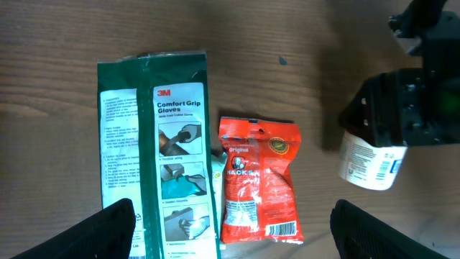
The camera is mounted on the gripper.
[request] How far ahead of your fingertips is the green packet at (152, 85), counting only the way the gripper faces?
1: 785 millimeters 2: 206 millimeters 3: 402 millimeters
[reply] 2
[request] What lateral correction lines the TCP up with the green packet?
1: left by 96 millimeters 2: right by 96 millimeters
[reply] 1
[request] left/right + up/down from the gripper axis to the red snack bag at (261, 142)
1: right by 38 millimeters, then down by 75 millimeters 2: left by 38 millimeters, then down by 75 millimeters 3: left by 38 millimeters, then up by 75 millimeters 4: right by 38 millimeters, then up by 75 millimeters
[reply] 1
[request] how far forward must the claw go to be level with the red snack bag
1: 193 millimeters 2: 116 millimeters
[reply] 1
